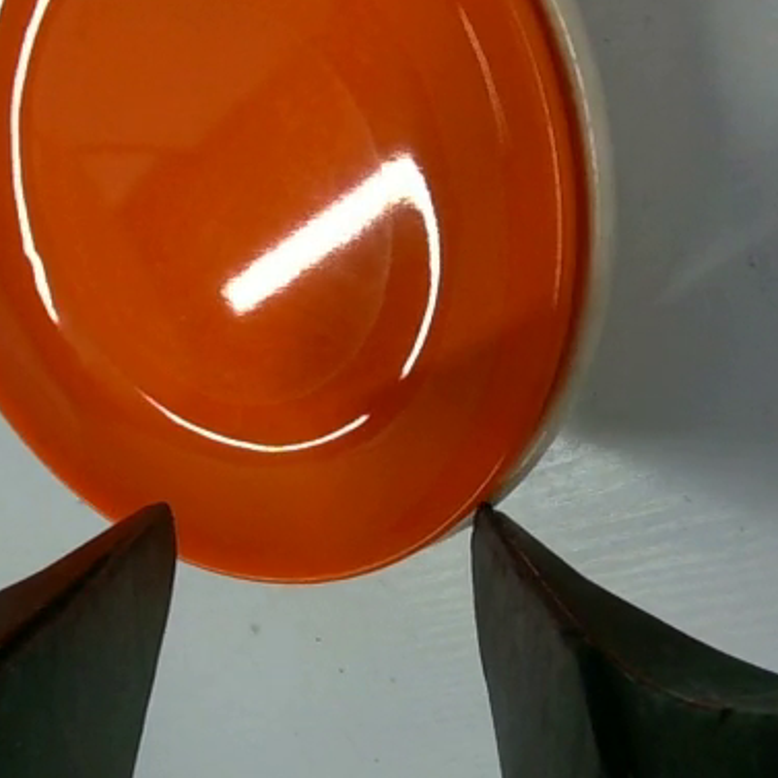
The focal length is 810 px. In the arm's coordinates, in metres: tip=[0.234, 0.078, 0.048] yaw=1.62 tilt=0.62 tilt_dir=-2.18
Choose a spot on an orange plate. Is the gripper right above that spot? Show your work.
Orange plate: at (246, 195)
Going straight down, the gripper lands at: (366, 481)
Error right in the image ≈ -0.032 m
Error up in the image ≈ 0.052 m
Image right, in the arm's axes = (cos(yaw), sin(yaw)) = (cos(1.62), sin(1.62)) = (-0.049, 0.999)
Image up, in the arm's axes = (-sin(yaw), cos(yaw)) = (-0.999, -0.049)
Move = error right × image right + error up × image up = -0.032 × (-0.049, 0.999) + 0.052 × (-0.999, -0.049) = (-0.050, -0.035) m
Target = tip + move = (0.234, 0.078) + (-0.050, -0.035) = (0.184, 0.043) m
Length of the move = √((-0.050)² + (-0.035)²) = 0.061 m
Lined up (within 0.02 m)? 0.061 ≥ 0.02, so no
